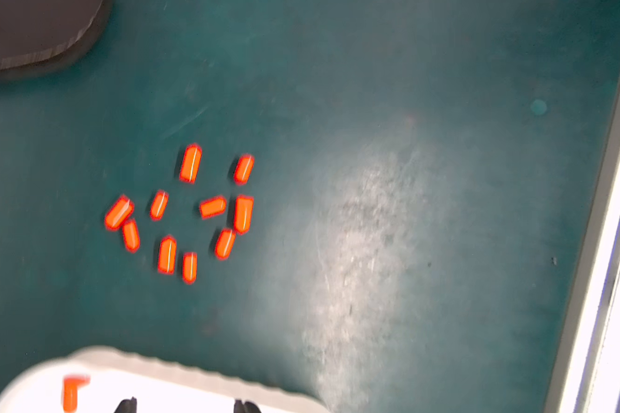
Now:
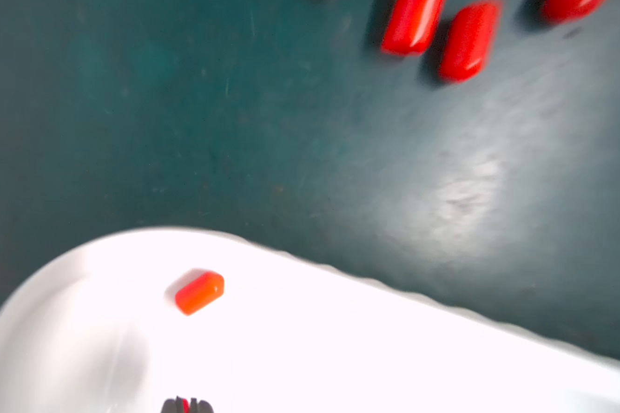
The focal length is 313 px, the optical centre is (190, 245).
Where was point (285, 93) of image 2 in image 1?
[122, 288]
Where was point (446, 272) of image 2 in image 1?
[207, 362]
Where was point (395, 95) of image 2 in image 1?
[169, 286]
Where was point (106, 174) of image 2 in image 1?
[37, 332]
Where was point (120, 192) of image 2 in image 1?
[45, 340]
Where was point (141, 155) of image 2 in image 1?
[56, 321]
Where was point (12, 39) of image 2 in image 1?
out of view
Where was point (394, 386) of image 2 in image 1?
out of view
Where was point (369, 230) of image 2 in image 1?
[169, 346]
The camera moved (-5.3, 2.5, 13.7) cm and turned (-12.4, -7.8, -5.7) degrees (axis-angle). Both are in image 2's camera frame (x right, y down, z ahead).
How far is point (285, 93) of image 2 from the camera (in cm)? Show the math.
In image 1: (122, 288)
Lens distortion: small, but non-square pixels can throw off triangulation
Depth by eye ≈ 11.0 cm
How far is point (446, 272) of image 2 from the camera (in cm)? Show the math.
In image 1: (207, 362)
Lens distortion: small, but non-square pixels can throw off triangulation
Depth by eye ≈ 11.4 cm
